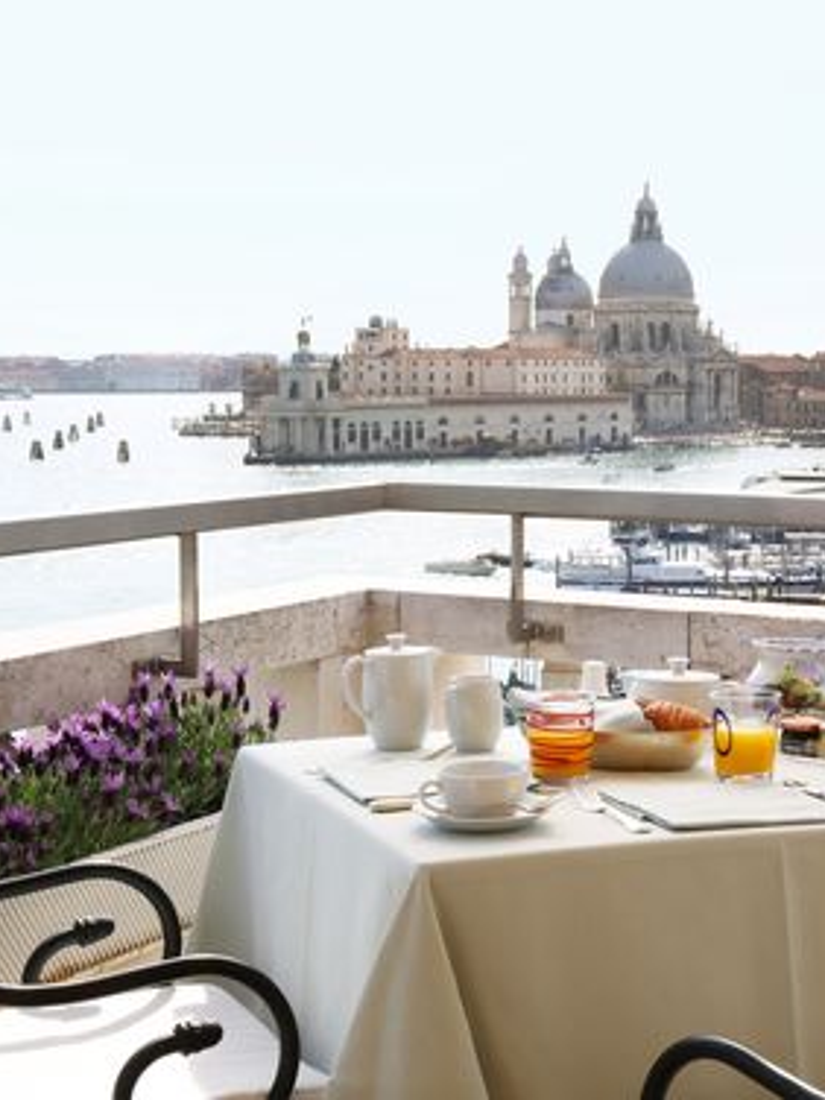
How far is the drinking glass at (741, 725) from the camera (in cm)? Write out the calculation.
Edge pixels: (745, 684), (745, 780)
Physical size: about 10.8 cm
Apparent size = 780 - 684 = 96 px
Focal length: about 1900 px
Depth = focal length * physical size / apparent size = 1900 * 10.8 / 96 = 213.8 cm
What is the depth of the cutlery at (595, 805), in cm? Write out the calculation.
Edge pixels: (570, 782), (644, 835)
Physical size: about 9.8 cm
Apparent size = sqrt((644 - 570)^2 + (835 - 782)^2) = 91 px
Depth = focal length * physical size / apparent size = 1900 * 9.8 / 91 = 204.6 cm
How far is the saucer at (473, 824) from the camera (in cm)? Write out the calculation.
Edge pixels: (417, 811), (546, 810)
Physical size: about 13.2 cm
Apparent size = sqrt((546 - 417)^2 + (811 - 810)^2) = 129 px
Depth = focal length * physical size / apparent size = 1900 * 13.2 / 129 = 194.4 cm
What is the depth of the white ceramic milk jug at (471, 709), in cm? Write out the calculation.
Edge pixels: (474, 673), (474, 754)
Physical size: about 9.9 cm
Apparent size = 754 - 673 = 81 px
Depth = focal length * physical size / apparent size = 1900 * 9.9 / 81 = 232.2 cm
